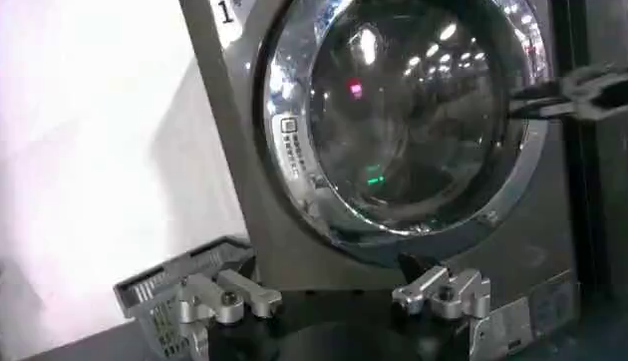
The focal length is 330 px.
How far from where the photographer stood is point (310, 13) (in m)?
0.510

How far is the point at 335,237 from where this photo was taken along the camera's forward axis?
0.572 meters

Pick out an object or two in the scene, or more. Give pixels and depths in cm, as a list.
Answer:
- dryer door (404, 107): 62.1 cm

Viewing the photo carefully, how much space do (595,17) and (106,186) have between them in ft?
5.051

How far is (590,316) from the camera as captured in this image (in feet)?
2.595

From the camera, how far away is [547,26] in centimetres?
66.1

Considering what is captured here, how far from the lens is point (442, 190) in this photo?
2.130 feet

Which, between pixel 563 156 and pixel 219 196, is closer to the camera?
pixel 563 156

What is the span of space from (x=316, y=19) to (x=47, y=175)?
1206 mm

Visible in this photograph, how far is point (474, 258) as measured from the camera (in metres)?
0.673

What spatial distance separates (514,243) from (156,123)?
128.9cm

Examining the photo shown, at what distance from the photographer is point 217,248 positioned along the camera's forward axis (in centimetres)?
140.8

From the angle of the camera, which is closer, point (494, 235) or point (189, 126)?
point (494, 235)

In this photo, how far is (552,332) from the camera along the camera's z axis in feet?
2.491

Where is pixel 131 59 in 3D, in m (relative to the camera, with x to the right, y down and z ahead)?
(-0.705, -0.466, 1.266)

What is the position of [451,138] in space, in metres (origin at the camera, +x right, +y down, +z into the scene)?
(0.266, -0.082, 0.638)

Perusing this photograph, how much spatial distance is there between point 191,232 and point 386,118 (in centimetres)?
108.4

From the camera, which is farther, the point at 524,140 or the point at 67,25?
the point at 67,25
